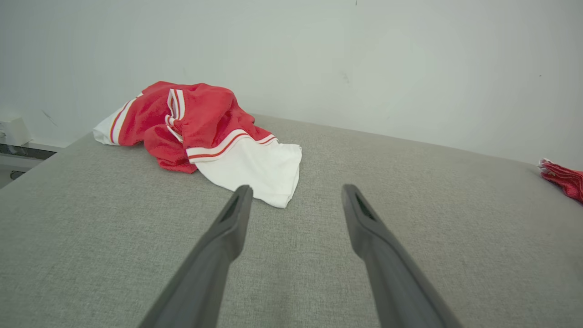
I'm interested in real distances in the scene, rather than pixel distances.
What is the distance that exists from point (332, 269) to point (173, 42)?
0.664 meters

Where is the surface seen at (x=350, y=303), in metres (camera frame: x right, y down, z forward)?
(0.049, 0.106, 0.180)

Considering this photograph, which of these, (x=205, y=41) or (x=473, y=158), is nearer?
(x=473, y=158)

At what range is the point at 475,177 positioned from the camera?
371mm

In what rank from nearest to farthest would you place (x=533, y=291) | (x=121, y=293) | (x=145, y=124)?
(x=121, y=293)
(x=533, y=291)
(x=145, y=124)

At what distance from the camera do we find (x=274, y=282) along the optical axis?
183mm

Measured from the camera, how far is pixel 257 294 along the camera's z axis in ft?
0.573

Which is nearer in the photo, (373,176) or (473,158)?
(373,176)

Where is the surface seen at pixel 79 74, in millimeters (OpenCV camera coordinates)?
(-611, -290, 612)

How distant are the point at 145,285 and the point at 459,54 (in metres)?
0.799

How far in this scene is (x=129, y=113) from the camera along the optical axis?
0.303 metres

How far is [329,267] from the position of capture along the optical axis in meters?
0.199

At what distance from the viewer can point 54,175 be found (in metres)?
0.247

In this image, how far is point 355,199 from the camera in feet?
0.304

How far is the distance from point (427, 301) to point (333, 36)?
635 millimetres

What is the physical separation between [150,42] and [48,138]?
540 millimetres

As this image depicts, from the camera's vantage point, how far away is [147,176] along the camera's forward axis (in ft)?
0.839

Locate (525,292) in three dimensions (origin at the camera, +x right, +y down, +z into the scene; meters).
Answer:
(0.237, 0.120, 0.210)

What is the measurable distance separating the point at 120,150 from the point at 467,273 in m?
0.434

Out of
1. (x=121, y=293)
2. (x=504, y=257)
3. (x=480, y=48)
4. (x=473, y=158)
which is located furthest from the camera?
(x=480, y=48)

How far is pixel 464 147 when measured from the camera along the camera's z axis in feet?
2.345

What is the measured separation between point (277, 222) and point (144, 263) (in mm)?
119

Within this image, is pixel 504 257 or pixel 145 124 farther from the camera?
pixel 145 124
